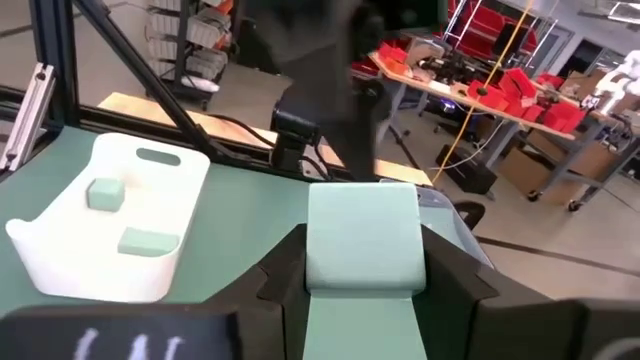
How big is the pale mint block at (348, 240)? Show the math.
True size: about 3.1 cm
Opposite edges: (307, 240), (421, 240)
Size in the image = 421 - 307 = 114 px
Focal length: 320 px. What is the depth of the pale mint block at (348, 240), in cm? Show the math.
Distance from the camera = focal length * true size / size in the image = 320 * 3.1 / 114 = 8.7 cm
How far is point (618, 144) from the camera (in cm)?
294.6
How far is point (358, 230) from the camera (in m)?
0.090
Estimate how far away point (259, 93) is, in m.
3.101
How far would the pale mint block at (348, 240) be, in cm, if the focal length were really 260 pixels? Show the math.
Distance from the camera = focal length * true size / size in the image = 260 * 3.1 / 114 = 7.1 cm
